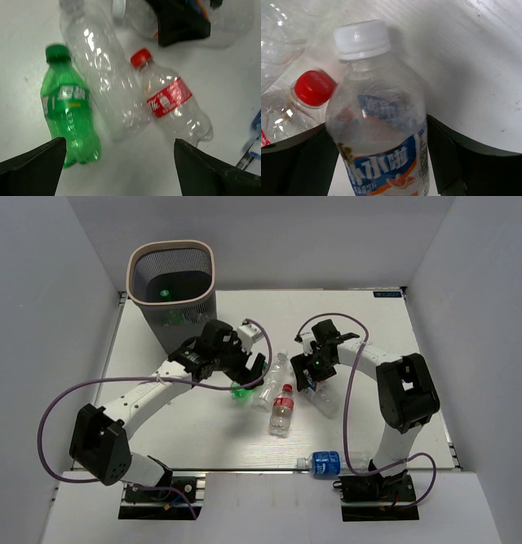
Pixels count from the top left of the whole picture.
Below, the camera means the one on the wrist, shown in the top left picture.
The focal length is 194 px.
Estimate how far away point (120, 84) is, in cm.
27.7
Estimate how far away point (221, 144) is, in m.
0.335
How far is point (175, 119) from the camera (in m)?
0.265
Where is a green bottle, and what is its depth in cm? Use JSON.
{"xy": [68, 118], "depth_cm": 22.3}
